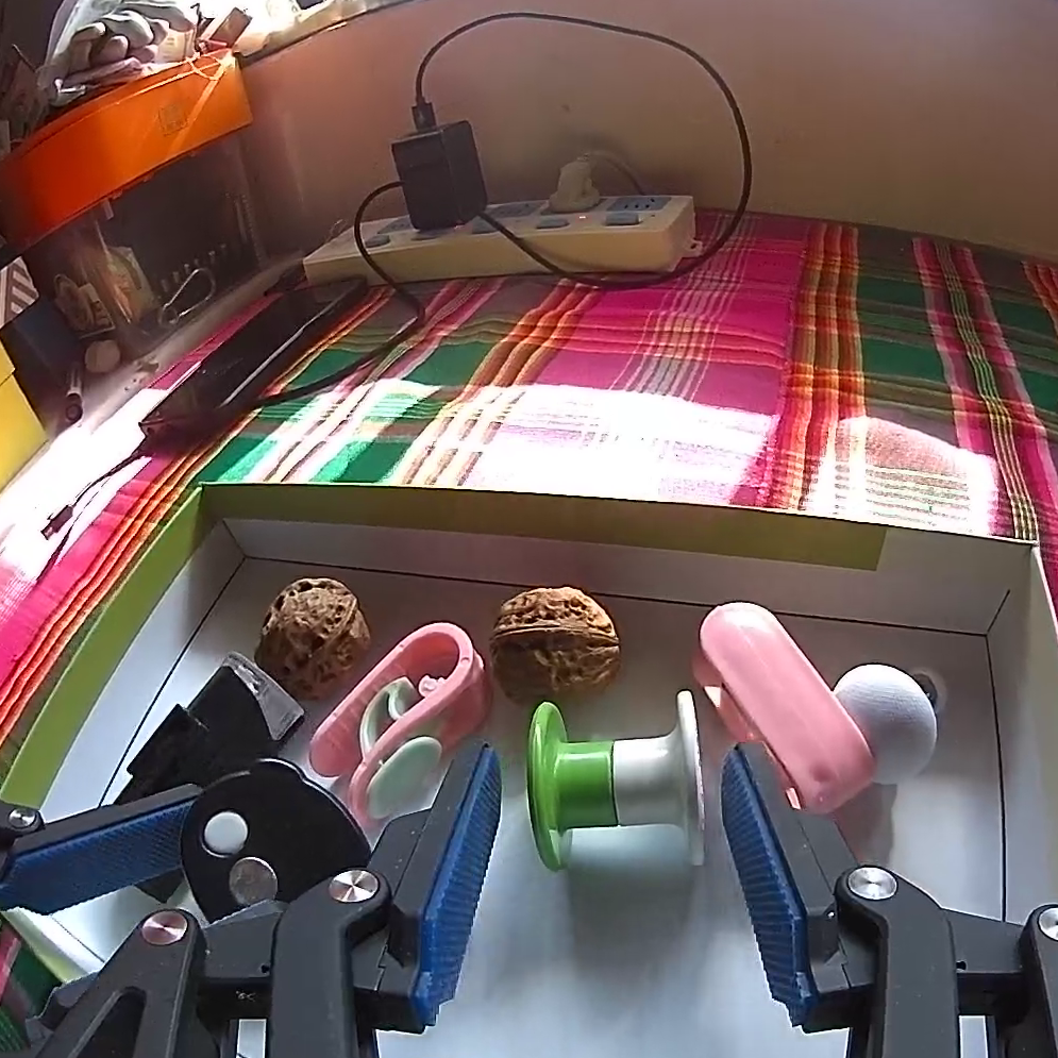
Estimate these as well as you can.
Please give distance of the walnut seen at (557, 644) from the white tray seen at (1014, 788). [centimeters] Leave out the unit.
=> 11
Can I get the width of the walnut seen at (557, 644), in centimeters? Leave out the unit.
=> 3
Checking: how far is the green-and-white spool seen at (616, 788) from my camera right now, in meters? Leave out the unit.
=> 0.12
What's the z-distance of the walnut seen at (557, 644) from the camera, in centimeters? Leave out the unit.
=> 14
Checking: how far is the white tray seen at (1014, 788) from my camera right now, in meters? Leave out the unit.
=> 0.12
